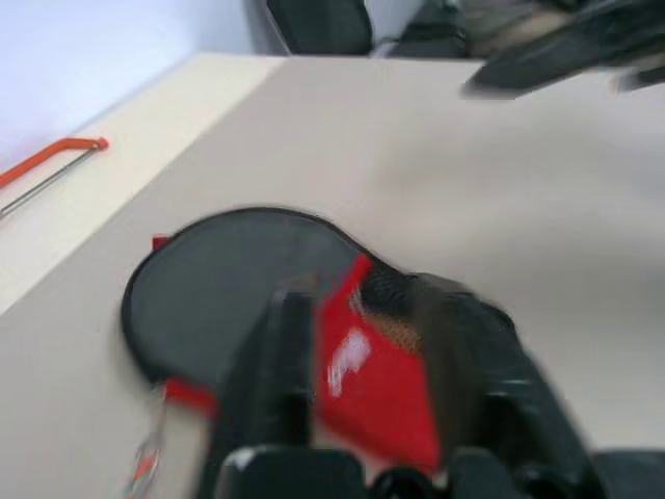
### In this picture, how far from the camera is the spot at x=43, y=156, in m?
0.488

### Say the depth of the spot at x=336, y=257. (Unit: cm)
31.8

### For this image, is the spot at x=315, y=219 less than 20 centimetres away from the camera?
no

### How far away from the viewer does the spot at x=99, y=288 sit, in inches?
13.0

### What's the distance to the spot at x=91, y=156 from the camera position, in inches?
19.1

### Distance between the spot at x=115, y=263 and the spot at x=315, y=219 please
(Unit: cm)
17.4

